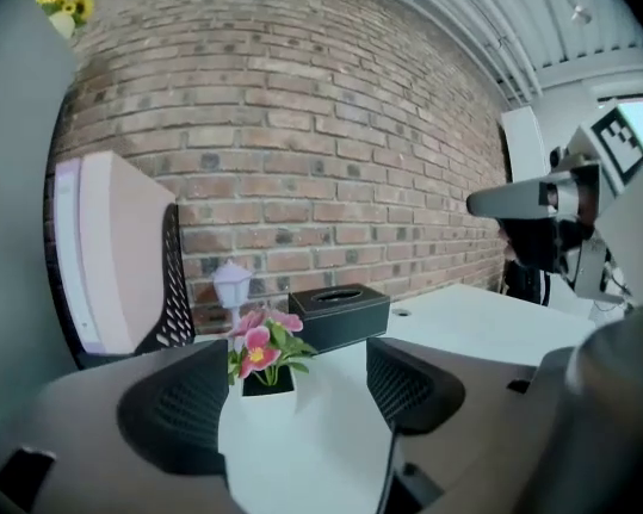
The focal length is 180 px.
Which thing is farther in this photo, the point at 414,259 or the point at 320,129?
the point at 414,259

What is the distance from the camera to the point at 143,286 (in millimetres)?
166

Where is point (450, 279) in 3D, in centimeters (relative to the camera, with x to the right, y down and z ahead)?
(58.8, 10.6, 73.4)

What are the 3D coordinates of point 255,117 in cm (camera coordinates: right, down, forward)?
(-15.1, -33.2, 34.3)

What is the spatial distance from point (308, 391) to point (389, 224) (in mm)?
485

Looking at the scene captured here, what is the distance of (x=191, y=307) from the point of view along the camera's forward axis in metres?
0.352

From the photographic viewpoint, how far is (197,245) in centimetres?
34.2

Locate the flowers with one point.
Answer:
[266, 352]

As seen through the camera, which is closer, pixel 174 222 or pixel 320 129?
pixel 174 222

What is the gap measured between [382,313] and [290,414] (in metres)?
0.268

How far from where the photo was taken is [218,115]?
30.8 cm

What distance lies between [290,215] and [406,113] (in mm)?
579

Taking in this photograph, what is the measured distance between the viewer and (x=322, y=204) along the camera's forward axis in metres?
0.442

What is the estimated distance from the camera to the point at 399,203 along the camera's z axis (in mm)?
545

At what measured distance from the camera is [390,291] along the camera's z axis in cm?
58.1

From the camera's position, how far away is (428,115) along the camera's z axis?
568mm

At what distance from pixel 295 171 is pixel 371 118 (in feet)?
1.044

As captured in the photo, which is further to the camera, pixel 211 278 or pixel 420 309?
pixel 420 309
